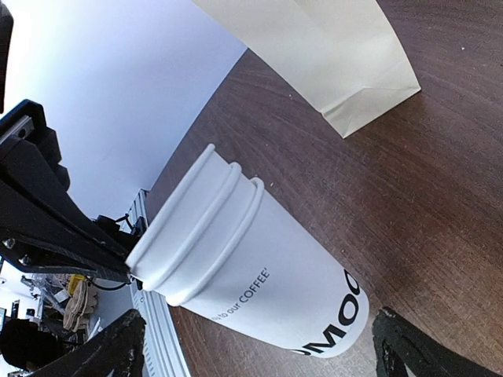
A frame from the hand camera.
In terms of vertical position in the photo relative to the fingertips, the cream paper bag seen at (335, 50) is further up.
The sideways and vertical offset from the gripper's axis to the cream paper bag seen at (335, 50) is 6.9 cm to the right and 11.4 cm up.
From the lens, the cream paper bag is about 20.8 cm away.
